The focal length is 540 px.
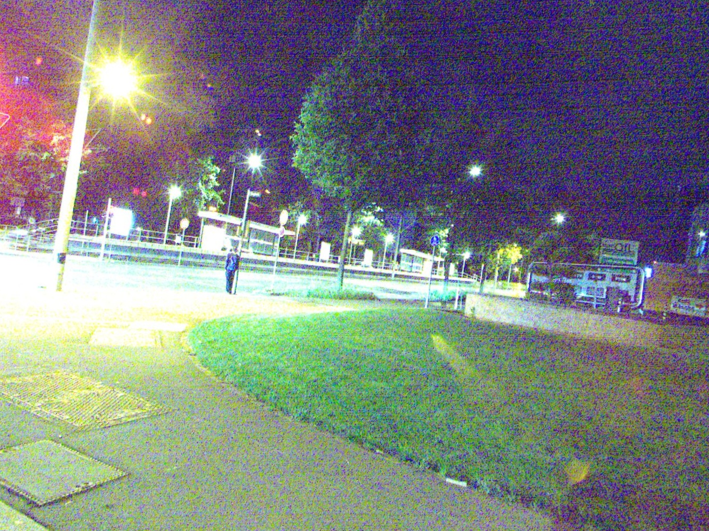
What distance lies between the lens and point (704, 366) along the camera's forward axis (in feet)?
21.7

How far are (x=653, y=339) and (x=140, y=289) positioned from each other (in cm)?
1433

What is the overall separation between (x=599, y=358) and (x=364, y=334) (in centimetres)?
298

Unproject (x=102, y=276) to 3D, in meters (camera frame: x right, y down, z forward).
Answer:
(-9.71, 0.39, 20.15)

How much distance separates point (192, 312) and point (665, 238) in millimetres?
60462

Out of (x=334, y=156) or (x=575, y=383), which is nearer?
(x=575, y=383)

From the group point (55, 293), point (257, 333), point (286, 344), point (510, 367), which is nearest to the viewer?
point (510, 367)

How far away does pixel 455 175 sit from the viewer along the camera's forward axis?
113 feet

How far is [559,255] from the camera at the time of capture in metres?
14.5

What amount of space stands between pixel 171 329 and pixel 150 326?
1.14 feet

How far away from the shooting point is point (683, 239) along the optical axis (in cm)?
5811

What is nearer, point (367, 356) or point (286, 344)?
point (367, 356)

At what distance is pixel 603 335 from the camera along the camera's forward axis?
774 cm

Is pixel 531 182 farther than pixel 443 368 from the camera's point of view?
Yes

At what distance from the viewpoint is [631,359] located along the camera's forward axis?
6489 millimetres

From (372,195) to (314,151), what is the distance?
3333mm

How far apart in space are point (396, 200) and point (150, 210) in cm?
3933

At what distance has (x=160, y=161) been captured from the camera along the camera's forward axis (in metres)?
55.8

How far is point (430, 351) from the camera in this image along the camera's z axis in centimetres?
666

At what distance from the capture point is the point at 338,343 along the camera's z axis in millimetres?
7181

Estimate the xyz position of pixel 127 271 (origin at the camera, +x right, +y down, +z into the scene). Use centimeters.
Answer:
(-1049, 24, 2418)

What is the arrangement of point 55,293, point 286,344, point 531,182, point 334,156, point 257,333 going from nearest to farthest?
point 286,344
point 257,333
point 55,293
point 334,156
point 531,182

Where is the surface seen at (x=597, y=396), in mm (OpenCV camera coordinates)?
(2412, 1255, 5447)
